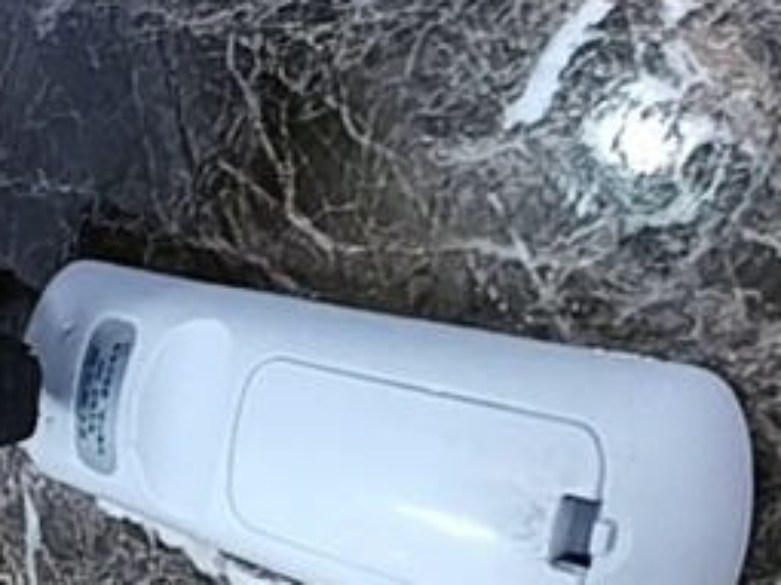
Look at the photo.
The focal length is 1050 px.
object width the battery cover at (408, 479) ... 1.1 inches
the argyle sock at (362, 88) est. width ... no argyle sock in view
